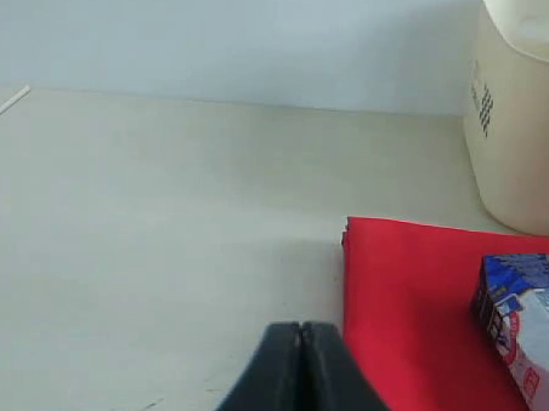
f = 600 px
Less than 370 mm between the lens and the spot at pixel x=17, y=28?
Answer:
no
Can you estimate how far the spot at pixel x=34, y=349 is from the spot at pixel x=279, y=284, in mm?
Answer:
162 mm
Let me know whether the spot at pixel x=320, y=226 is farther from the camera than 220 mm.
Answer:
yes
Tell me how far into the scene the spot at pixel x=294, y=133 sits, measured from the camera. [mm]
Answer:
630 mm
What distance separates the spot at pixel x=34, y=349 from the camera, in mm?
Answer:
373 mm
